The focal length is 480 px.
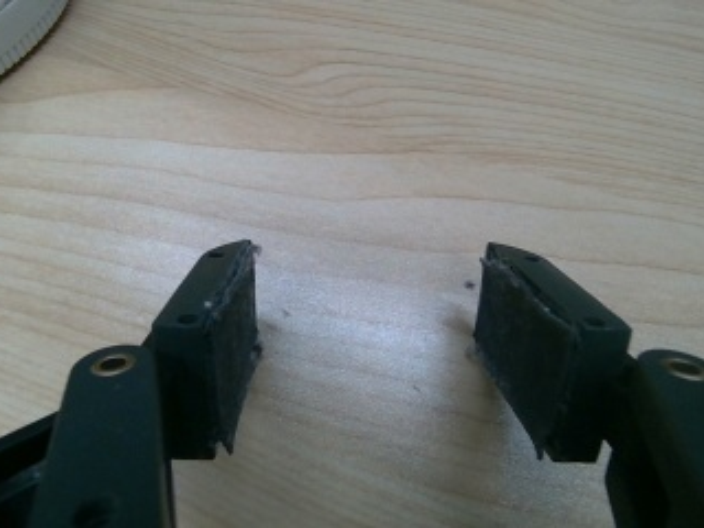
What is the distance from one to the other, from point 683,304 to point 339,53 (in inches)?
4.76

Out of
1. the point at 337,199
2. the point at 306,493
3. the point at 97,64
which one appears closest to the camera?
the point at 306,493

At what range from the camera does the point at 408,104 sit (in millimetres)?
146

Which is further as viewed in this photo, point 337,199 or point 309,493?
point 337,199

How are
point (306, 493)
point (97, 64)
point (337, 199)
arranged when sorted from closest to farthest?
point (306, 493), point (337, 199), point (97, 64)

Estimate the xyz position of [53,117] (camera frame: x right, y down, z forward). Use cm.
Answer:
(-8.9, -4.3, 13.7)

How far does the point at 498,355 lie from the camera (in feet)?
0.291

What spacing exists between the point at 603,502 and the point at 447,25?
14.9 cm

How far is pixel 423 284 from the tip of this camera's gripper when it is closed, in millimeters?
14

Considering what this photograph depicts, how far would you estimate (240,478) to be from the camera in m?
0.093

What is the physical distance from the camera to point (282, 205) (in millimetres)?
125

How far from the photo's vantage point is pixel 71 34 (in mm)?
156

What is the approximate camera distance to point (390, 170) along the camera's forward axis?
13.3 cm

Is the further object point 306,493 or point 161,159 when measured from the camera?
point 161,159

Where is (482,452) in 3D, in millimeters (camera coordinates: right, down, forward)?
(26, 38, 98)

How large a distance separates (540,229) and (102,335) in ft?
0.361

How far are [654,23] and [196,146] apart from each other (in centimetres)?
16.3

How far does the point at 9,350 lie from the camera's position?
0.336 ft

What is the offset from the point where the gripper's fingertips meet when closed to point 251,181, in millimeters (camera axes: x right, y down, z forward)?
(-31, -29, 16)

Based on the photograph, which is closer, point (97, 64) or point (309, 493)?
point (309, 493)

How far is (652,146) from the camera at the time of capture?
142 millimetres

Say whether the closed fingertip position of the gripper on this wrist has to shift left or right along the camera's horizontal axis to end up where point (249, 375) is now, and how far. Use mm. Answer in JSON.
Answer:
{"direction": "left", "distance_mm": 25}

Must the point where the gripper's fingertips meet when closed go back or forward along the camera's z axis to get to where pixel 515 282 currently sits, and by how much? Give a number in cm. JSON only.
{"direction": "back", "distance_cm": 3.0}

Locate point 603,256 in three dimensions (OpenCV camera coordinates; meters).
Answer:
(0.063, -0.002, 0.123)

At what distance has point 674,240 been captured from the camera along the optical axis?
12.6cm

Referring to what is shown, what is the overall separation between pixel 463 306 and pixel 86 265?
9.2 cm
